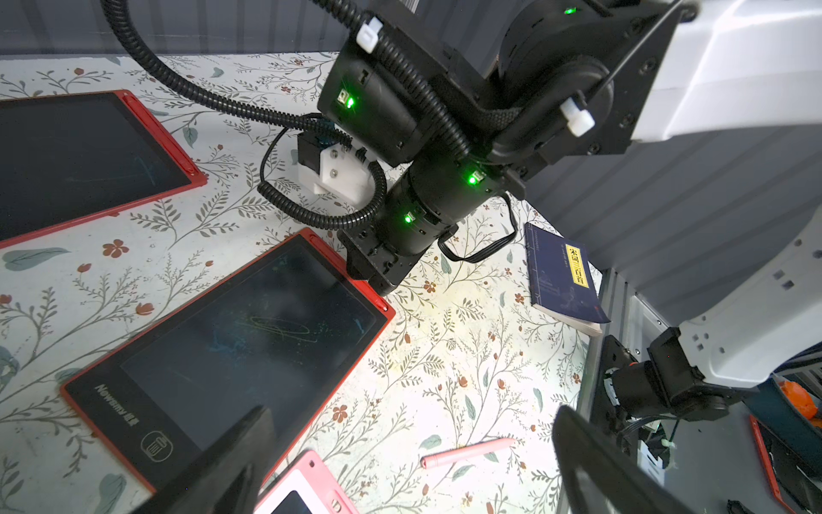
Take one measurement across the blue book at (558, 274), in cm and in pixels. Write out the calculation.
Actual size ≈ 18.8 cm
Edges: (543, 229), (576, 328)
Apparent size = √((576 - 543)² + (328 - 229)²) = 104 px
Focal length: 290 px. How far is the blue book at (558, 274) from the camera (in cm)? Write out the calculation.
Distance = focal length · actual size / apparent size = 290 · 18.8 / 104 = 52.4 cm
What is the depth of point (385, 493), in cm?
24.4
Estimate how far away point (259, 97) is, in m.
0.425
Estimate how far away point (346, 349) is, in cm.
28.9
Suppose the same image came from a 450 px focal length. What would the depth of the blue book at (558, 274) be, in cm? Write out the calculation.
Distance = focal length · actual size / apparent size = 450 · 18.8 / 104 = 81.3 cm
